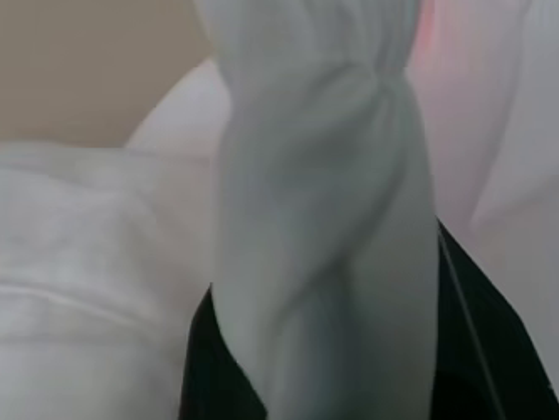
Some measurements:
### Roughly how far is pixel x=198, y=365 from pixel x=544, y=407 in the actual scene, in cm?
3.4 cm

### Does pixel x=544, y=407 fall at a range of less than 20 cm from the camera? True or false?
true

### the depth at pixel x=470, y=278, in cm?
6.9 cm

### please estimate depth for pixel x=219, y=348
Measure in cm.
6.8 cm

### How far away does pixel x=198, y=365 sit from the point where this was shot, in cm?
6.7 cm

